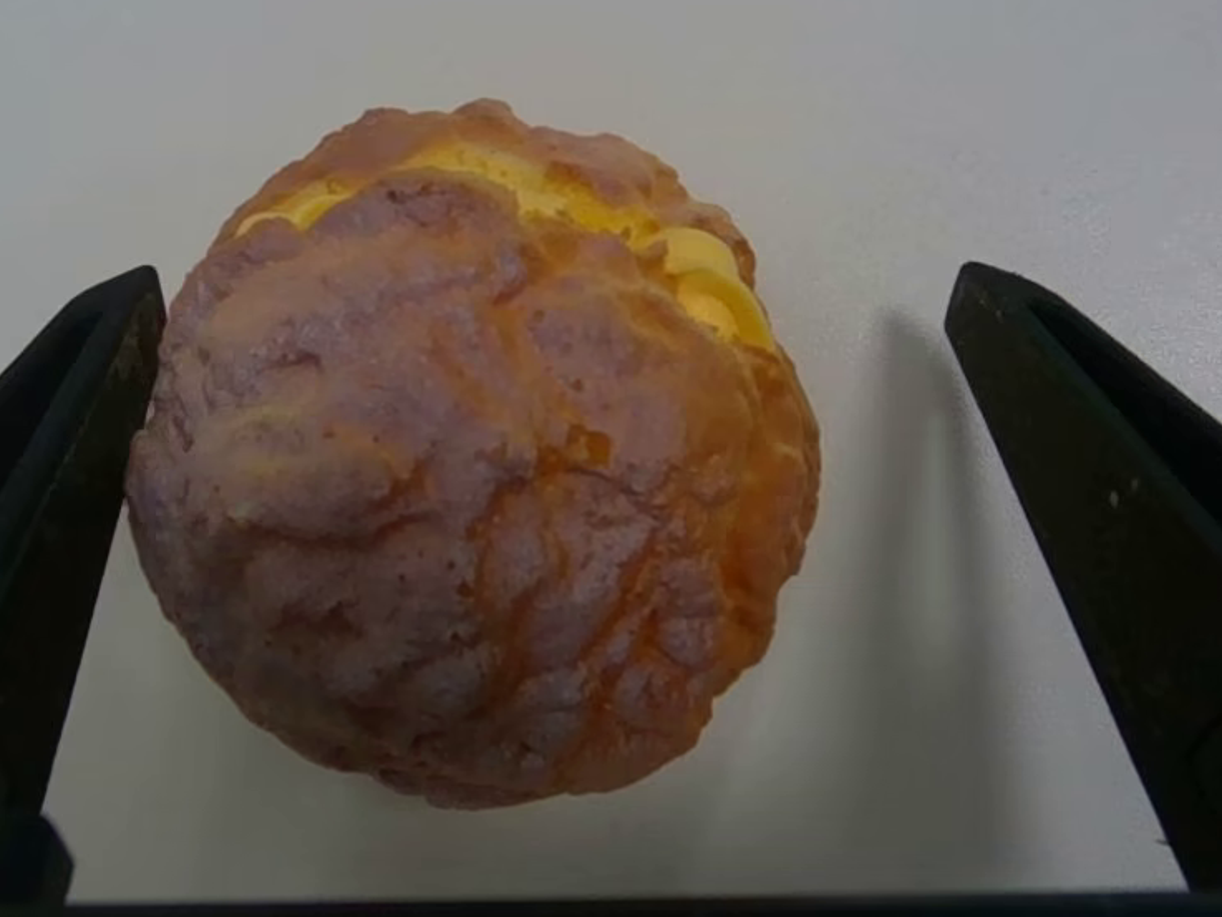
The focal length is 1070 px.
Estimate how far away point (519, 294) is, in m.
0.091
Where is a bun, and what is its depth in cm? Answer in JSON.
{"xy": [475, 455], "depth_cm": 8.4}
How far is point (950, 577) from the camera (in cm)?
13.2
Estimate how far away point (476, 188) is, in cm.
9.8
